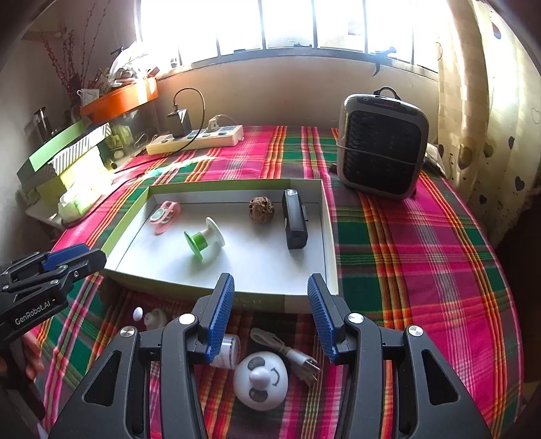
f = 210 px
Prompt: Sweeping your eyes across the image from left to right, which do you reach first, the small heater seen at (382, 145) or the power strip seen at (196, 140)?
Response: the power strip

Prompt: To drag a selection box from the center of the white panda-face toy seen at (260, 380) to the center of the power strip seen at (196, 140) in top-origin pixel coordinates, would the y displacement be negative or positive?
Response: negative

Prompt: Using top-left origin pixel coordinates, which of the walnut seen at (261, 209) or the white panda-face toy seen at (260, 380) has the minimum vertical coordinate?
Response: the walnut

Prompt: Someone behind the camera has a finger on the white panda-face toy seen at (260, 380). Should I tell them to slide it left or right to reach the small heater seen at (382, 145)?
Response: right

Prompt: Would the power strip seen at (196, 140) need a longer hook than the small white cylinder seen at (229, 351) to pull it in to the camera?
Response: yes

